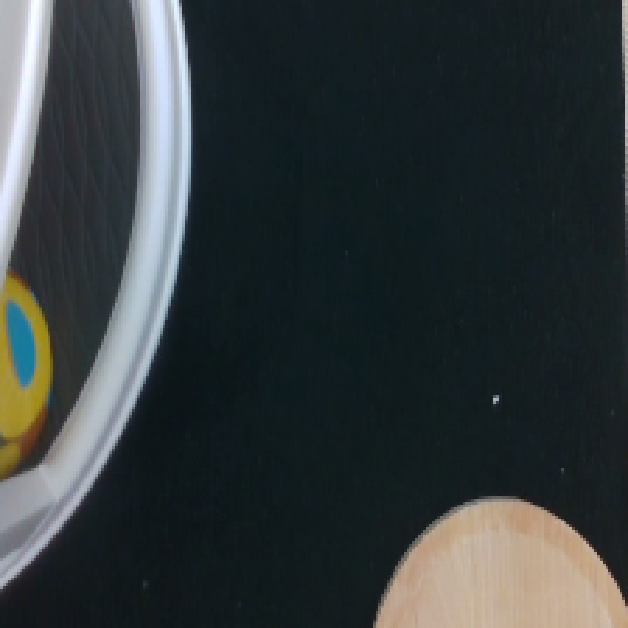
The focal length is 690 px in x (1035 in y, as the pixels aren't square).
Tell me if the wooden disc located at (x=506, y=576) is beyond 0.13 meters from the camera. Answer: Yes
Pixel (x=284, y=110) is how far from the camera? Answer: 0.305 meters
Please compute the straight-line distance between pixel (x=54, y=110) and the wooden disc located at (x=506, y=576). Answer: 0.237 meters
